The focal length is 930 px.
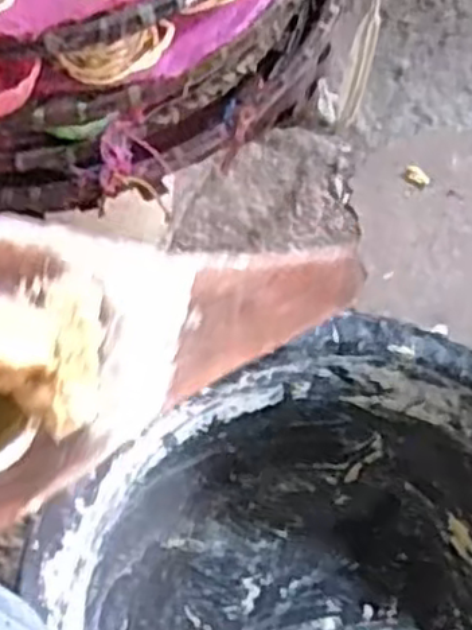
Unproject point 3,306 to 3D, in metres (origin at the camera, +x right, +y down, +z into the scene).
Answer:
(-0.047, -0.002, 0.192)

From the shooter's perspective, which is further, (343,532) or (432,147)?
(432,147)

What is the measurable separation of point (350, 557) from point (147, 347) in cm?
60.9

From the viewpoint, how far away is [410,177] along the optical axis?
3.218 feet

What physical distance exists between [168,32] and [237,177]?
0.428 metres

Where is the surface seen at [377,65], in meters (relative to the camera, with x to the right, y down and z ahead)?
(0.164, -0.289, 1.077)

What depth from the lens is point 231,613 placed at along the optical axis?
77.2 cm

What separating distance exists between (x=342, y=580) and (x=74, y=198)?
40.8 cm

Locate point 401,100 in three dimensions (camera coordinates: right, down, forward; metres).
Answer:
(0.189, -0.244, 1.056)

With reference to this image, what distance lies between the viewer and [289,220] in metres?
0.973

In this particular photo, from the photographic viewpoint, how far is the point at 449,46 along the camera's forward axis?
1099mm

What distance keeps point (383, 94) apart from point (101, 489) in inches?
23.38

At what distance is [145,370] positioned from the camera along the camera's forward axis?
234 mm

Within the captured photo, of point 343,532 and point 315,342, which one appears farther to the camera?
point 343,532

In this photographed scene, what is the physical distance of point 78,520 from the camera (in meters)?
0.661

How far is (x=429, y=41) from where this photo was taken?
1.102 meters

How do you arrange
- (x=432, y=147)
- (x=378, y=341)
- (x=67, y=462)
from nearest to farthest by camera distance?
(x=67, y=462) < (x=378, y=341) < (x=432, y=147)

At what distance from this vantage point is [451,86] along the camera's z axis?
106.9 centimetres

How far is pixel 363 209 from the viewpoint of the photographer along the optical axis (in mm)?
974

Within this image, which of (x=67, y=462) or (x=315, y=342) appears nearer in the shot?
(x=67, y=462)

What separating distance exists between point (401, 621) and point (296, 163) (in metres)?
0.487

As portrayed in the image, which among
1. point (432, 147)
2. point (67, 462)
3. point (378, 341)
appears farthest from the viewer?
point (432, 147)

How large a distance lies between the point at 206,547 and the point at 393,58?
0.615 metres
